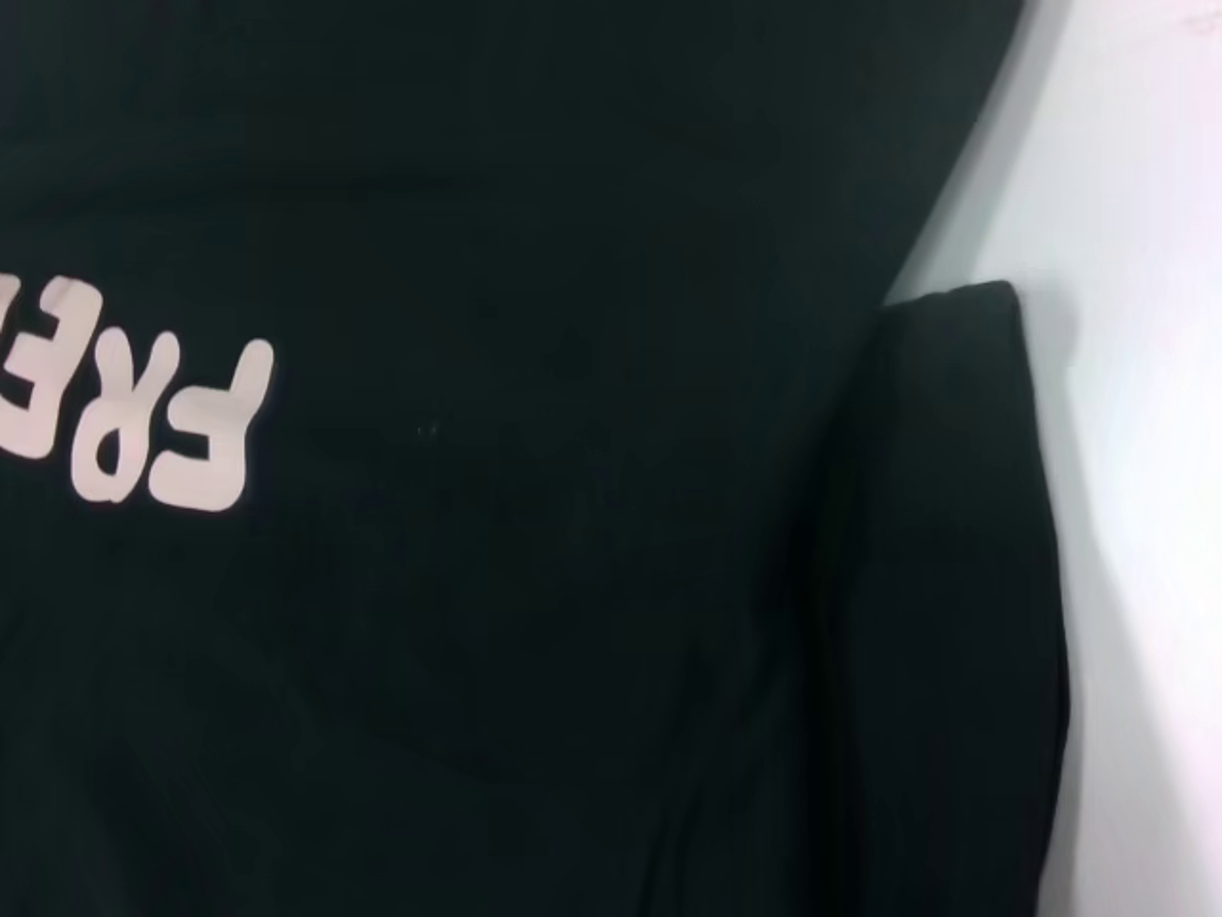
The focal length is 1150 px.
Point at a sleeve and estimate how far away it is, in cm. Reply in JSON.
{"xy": [955, 572], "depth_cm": 20.5}
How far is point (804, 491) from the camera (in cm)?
22.4
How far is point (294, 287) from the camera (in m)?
0.308
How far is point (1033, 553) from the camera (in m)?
0.200
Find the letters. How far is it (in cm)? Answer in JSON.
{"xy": [226, 425], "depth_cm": 30.1}
